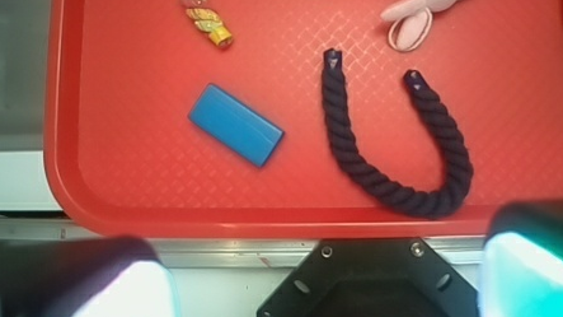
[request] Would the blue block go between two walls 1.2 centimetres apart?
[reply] No.
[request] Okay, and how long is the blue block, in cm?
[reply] 6.1
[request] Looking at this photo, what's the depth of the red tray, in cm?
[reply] 28.7
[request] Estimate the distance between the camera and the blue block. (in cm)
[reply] 27.4
